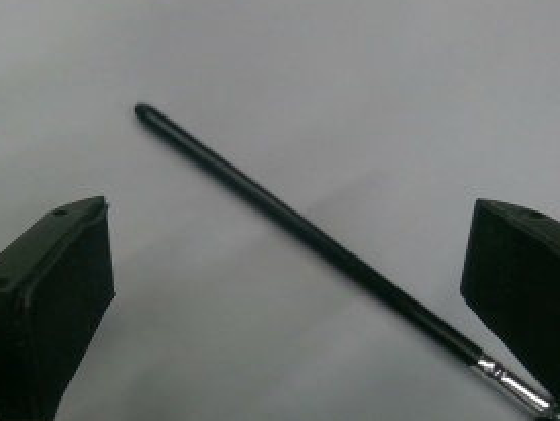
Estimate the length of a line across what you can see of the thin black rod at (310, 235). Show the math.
Actual span ≈ 11.7 cm
Edge pixels: (135, 107), (478, 359)
Apparent span = sqrt((478 - 135)^2 + (359 - 107)^2) = 426 px
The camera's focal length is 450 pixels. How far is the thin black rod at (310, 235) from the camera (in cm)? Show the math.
Distance from the camera = focal length * actual span / apparent span = 450 * 11.7 / 426 = 12.4 cm
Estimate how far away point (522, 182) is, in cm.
13.4
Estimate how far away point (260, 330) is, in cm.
11.6
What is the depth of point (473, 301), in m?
0.099
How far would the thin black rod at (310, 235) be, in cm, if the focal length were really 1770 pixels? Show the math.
Distance from the camera = focal length * actual span / apparent span = 1770 * 11.7 / 426 = 48.6 cm
